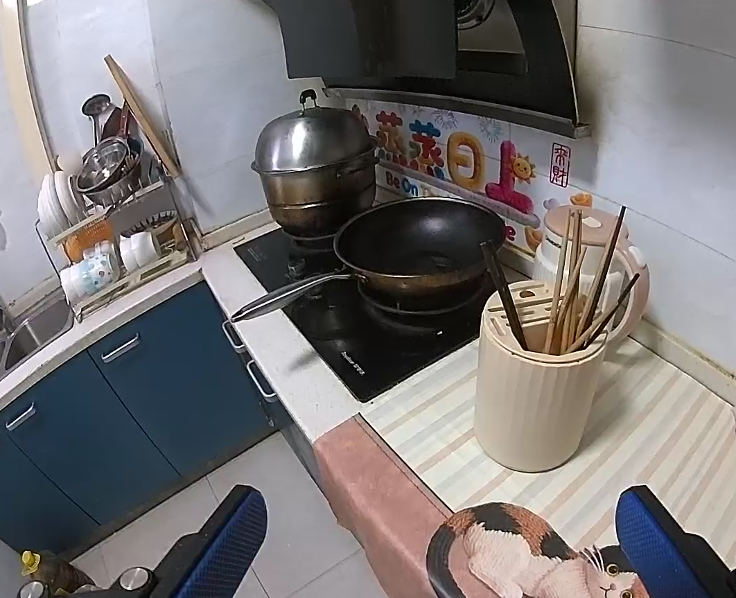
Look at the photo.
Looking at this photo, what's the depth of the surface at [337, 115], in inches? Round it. Roughly 37 in
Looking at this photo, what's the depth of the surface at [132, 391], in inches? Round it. Roughly 45 in
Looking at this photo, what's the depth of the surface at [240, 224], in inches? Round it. Roughly 49 in
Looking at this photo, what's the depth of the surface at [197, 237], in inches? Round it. Roughly 47 in
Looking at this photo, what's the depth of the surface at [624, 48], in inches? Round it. Roughly 19 in
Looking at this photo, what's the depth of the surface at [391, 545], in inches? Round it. Roughly 18 in
